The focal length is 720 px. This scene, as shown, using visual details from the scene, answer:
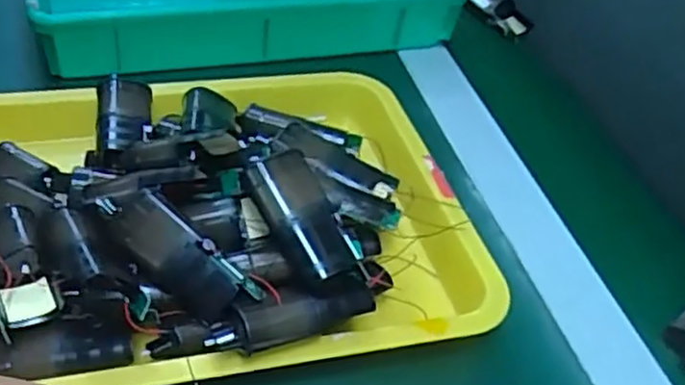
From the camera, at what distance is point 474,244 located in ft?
1.474

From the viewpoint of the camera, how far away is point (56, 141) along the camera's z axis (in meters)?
0.520

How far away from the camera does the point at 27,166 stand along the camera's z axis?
0.468m

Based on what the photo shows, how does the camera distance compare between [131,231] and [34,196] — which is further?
[34,196]

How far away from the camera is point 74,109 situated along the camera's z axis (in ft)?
1.688

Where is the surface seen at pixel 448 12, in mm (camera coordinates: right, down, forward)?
(94, -160, 665)

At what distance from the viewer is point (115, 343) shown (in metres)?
0.363

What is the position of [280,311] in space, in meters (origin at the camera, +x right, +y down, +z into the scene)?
(-0.032, 0.062, 0.368)

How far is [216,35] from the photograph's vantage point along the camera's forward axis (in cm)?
59.9

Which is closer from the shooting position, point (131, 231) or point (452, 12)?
point (131, 231)

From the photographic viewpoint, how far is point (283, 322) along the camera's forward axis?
0.368m

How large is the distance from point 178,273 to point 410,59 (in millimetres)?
393

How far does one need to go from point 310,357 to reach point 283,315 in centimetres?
2.9

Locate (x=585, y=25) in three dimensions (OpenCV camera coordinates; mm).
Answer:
(424, -291, 1323)

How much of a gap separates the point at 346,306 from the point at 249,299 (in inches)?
2.10

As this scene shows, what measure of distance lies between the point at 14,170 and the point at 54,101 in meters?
0.077

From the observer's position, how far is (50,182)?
0.462 metres

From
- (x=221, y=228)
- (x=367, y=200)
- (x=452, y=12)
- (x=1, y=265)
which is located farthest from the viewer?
(x=452, y=12)

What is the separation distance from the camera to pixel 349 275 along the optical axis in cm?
40.7

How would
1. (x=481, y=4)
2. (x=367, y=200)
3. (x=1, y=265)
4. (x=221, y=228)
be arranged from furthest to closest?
(x=481, y=4) > (x=367, y=200) > (x=221, y=228) > (x=1, y=265)

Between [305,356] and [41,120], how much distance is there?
10.92 inches

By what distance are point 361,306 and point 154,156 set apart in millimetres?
161

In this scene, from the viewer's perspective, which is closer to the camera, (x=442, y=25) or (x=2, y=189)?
(x=2, y=189)
